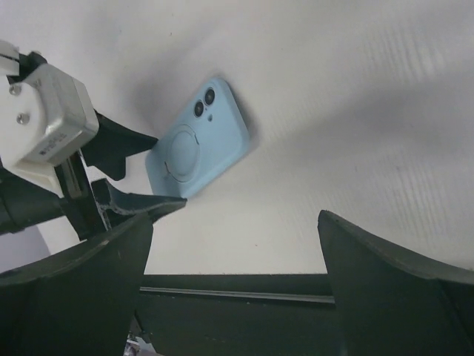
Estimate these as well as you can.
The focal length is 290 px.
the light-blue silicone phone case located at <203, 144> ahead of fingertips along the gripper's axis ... 4.4 in
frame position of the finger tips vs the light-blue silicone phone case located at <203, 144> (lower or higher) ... Lower
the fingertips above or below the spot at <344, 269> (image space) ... Above
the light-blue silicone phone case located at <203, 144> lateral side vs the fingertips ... Left
